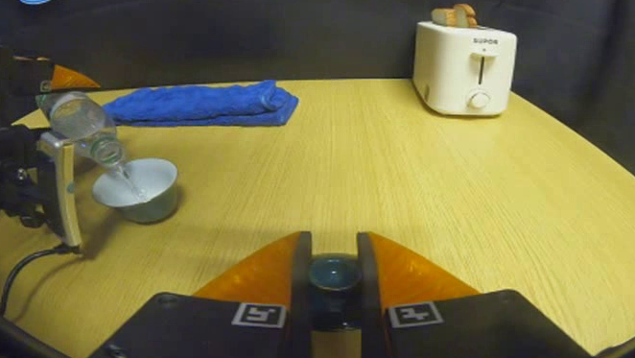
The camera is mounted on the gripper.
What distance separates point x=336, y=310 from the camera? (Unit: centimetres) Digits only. 10.8
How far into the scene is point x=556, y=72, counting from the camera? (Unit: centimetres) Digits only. 57.0
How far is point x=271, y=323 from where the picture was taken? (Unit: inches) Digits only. 2.9
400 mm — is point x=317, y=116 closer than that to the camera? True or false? false
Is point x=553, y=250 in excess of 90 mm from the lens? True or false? true
